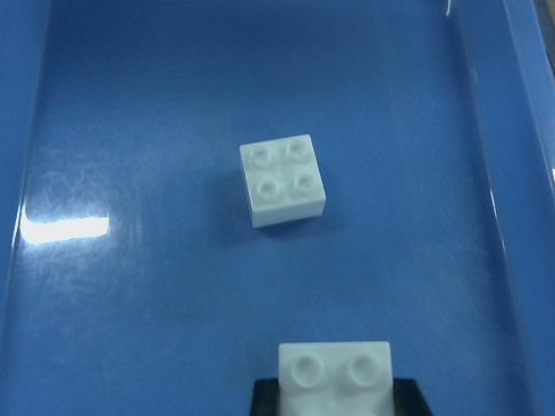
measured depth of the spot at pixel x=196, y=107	26.4 centimeters
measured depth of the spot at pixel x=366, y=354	14.5 centimeters
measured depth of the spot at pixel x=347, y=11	28.9 centimeters
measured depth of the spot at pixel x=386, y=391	14.2 centimeters
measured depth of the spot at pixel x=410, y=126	26.3 centimeters
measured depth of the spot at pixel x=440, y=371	21.8 centimeters
